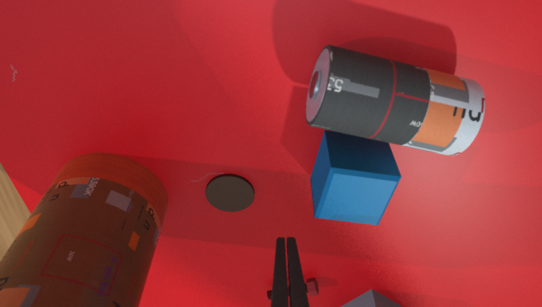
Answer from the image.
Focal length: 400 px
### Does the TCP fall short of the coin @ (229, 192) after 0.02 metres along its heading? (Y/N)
Y

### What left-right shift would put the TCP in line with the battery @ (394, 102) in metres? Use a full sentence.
Taken left-right from the claw, the battery @ (394, 102) is located 0.031 metres to the right.

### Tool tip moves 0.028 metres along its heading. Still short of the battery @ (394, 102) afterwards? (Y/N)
N

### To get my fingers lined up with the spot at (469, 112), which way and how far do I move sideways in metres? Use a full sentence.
Seen from the wrist camera, the spot at (469, 112) is offset from the fingertips by 0.055 metres to the right.

